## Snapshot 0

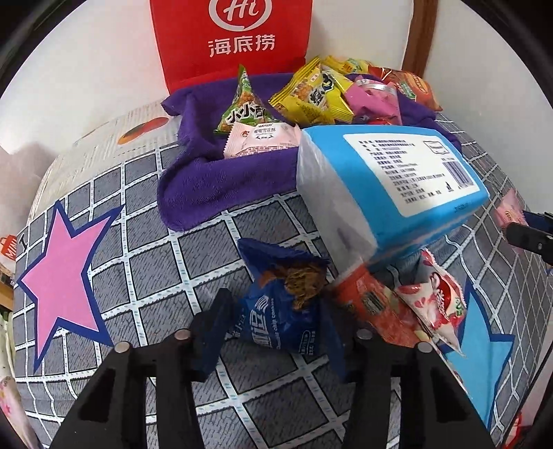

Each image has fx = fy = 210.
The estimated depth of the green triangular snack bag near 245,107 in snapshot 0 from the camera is 174 mm.
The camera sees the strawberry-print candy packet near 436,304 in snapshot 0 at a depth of 101 mm.
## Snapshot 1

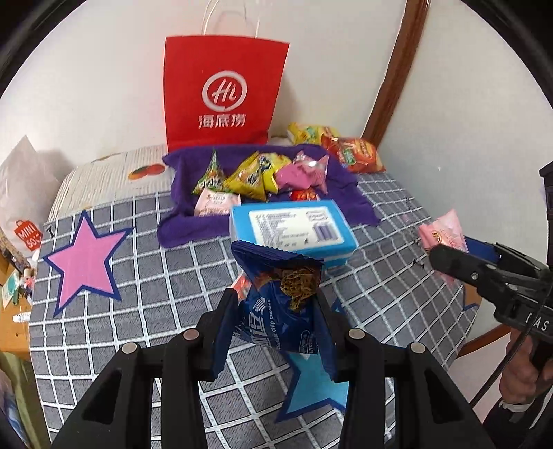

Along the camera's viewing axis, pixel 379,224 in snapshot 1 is 393 mm out.
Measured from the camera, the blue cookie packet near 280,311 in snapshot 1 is 100 mm away.
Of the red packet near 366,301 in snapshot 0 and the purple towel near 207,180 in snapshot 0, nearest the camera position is the red packet.
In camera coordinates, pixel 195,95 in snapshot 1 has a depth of 300 mm.
